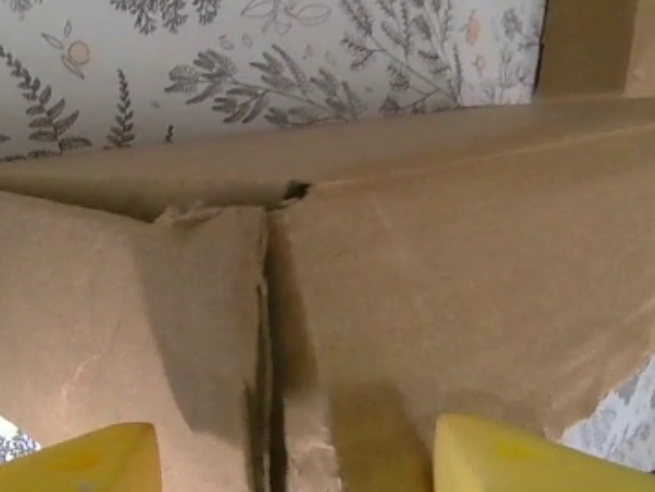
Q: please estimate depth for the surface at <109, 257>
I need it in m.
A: The surface at <109, 257> sits about 0.110 meters away.
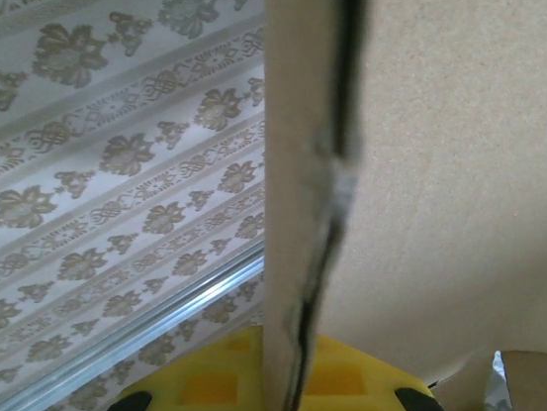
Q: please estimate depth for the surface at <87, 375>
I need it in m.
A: The surface at <87, 375> sits about 0.692 meters away.
